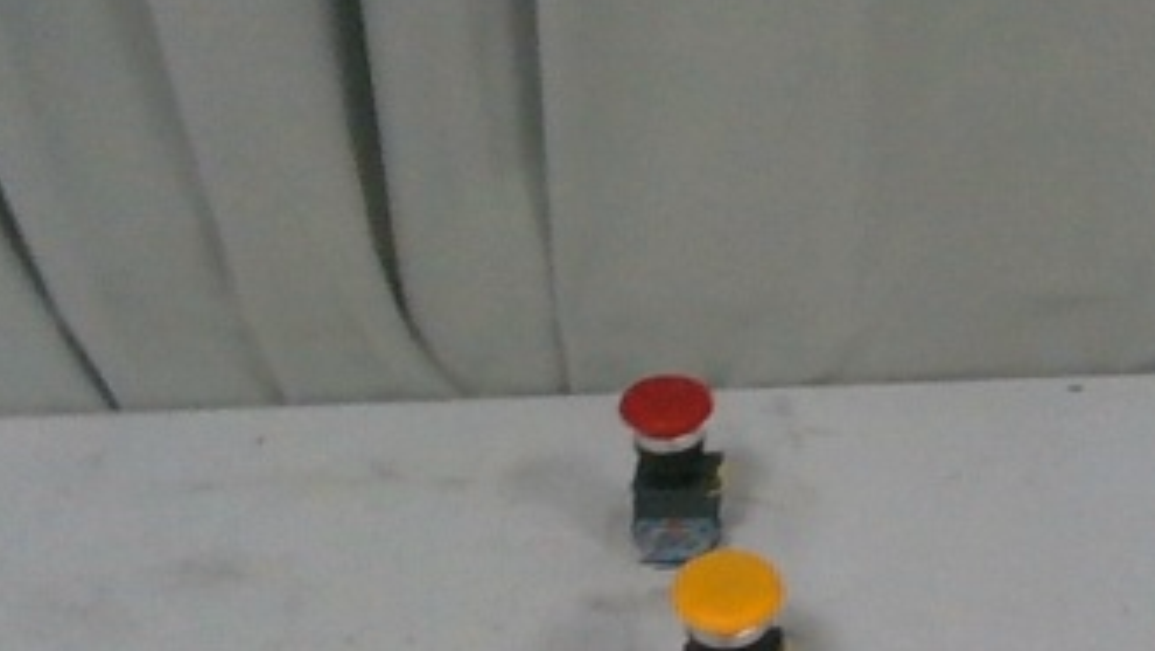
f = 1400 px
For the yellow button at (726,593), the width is 3.5 cm.
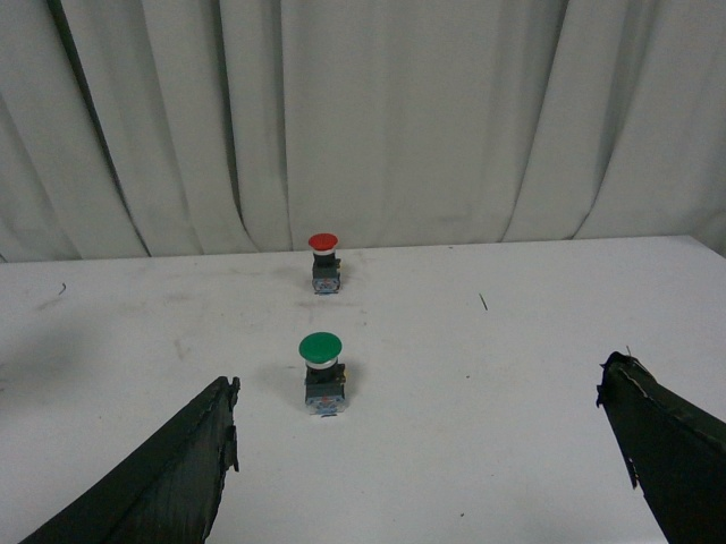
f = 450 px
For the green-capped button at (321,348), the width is 3.6 cm.
